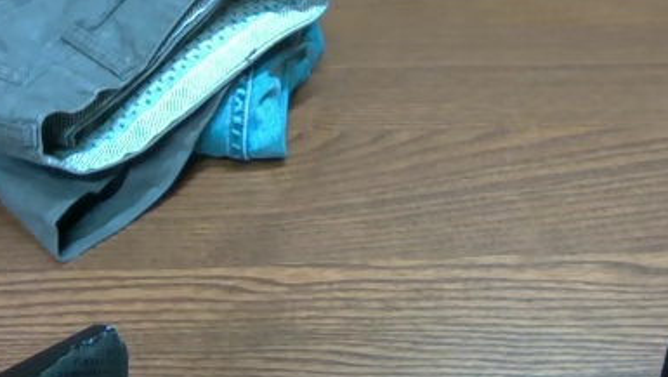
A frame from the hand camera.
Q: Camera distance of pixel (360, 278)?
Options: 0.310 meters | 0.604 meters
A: 0.310 meters
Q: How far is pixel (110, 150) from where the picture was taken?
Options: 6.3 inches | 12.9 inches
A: 12.9 inches
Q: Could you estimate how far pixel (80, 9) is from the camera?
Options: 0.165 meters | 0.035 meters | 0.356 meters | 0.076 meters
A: 0.356 meters
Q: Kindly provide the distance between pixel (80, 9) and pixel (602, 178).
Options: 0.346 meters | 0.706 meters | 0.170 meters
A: 0.346 meters
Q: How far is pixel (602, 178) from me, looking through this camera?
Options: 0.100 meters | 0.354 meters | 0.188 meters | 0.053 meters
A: 0.354 meters
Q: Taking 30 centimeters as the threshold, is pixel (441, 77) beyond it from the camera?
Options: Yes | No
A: Yes
